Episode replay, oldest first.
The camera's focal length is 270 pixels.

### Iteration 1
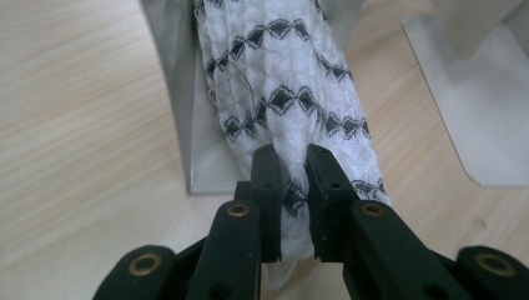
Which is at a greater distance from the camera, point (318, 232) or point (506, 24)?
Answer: point (506, 24)
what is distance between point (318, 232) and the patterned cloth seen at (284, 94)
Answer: roughly 4.4 centimeters
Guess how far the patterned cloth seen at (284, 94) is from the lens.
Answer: roughly 8.9 centimeters

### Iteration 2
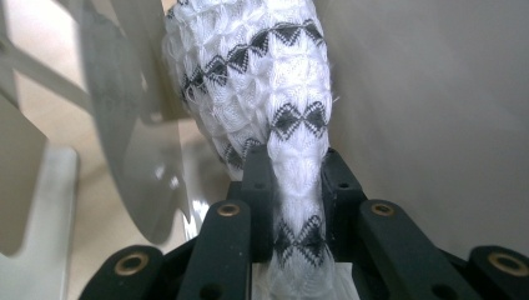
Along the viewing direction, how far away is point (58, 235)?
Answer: roughly 16.9 centimeters
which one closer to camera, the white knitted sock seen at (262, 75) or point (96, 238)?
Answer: the white knitted sock seen at (262, 75)
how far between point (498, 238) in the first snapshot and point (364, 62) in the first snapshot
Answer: roughly 11.9 centimeters
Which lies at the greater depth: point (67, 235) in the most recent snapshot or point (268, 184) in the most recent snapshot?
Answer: point (67, 235) in the most recent snapshot
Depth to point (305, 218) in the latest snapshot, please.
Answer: roughly 8.1 centimeters
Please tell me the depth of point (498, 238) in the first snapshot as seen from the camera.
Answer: roughly 12.8 centimeters
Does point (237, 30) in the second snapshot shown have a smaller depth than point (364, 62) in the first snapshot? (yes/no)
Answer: yes
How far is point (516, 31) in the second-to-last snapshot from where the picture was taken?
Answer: roughly 20.2 centimeters
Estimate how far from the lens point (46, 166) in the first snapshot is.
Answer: roughly 11.9 centimeters
